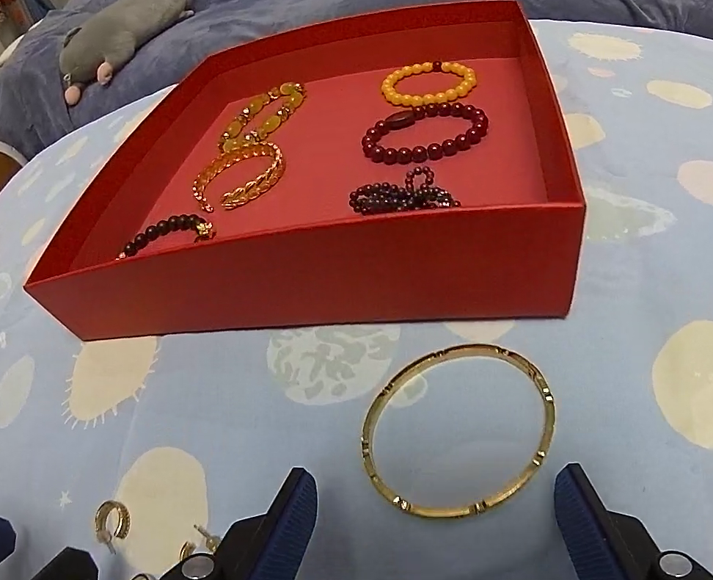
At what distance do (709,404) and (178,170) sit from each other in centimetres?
33.1

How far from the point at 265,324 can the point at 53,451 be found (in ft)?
0.426

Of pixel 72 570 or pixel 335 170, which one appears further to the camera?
pixel 335 170

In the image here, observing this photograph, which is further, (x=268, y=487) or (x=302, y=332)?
(x=302, y=332)

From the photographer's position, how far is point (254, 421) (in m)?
0.155

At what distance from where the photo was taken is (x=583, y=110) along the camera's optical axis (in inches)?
8.97

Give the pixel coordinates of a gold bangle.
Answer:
[459, 432]

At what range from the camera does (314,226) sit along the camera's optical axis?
131 mm

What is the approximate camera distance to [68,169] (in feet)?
1.413

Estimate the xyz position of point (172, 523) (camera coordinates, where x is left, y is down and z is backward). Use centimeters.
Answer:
(7.0, 7.9, -13.8)

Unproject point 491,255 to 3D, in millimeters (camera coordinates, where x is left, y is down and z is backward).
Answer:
(-38, -10, -128)

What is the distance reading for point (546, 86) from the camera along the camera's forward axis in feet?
0.527

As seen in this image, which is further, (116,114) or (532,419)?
(116,114)

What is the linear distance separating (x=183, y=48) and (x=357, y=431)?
1.021m

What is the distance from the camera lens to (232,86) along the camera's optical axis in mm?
347

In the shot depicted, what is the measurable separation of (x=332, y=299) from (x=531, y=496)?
9.1 cm

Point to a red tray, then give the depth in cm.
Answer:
(323, 288), 15.4 cm

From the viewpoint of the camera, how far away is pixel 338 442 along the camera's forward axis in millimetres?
141

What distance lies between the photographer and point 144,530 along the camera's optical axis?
139mm
